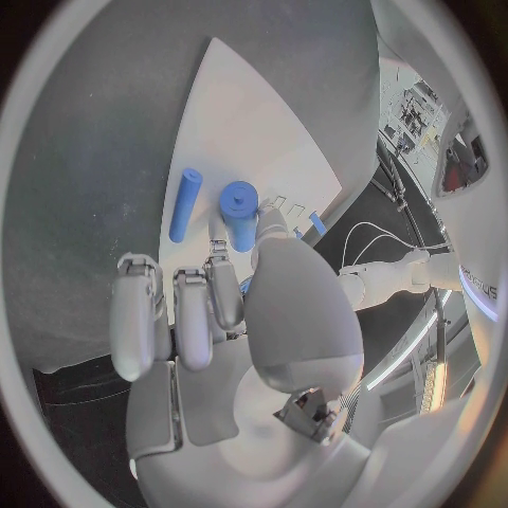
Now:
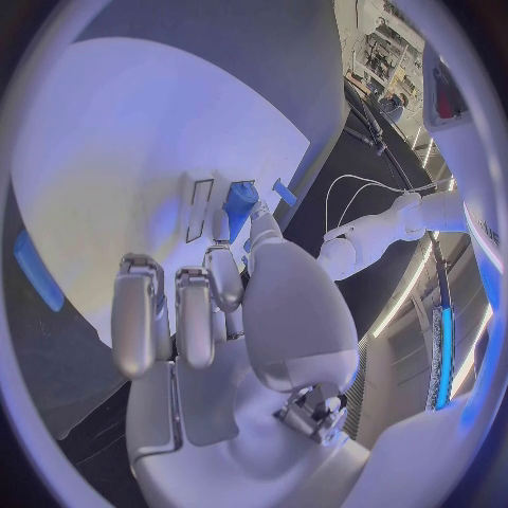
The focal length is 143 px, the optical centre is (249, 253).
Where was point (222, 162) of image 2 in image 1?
[290, 187]
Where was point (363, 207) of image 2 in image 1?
[377, 255]
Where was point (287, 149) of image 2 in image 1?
[325, 190]
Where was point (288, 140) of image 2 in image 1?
[328, 183]
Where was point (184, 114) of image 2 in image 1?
[285, 152]
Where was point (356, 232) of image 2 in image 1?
[367, 273]
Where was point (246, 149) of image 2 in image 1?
[304, 183]
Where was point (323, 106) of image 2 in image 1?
[357, 161]
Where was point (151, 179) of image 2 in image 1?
[257, 180]
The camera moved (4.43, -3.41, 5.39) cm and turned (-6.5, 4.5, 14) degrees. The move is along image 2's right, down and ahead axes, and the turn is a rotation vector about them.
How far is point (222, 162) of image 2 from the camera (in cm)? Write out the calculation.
Match in image 1: (290, 187)
Lens distortion: too large to triangulate
Depth ≈ 11.7 cm
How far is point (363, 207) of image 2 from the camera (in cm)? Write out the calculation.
Match in image 1: (377, 255)
Lens distortion: too large to triangulate
Depth ≈ 55.9 cm
